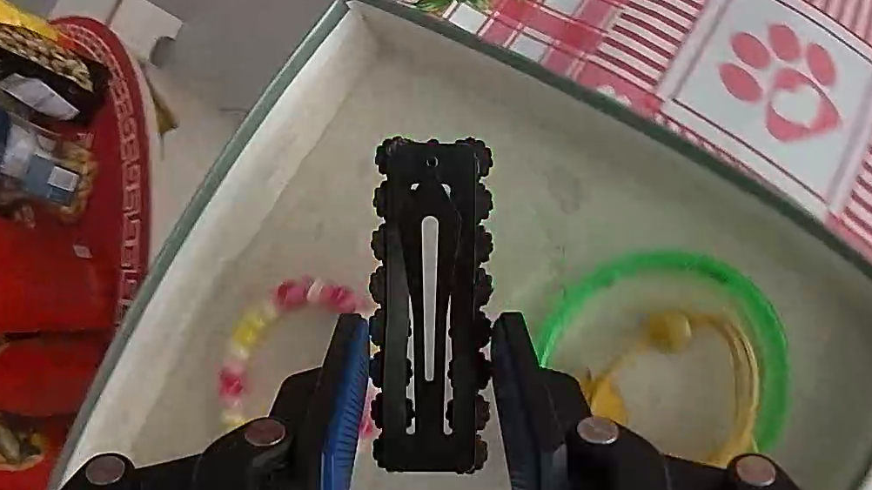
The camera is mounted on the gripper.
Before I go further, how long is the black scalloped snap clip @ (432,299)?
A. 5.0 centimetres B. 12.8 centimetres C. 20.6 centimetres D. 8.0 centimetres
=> D
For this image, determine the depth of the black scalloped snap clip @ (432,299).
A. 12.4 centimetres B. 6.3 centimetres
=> A
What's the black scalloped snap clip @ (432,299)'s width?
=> 2.6 centimetres
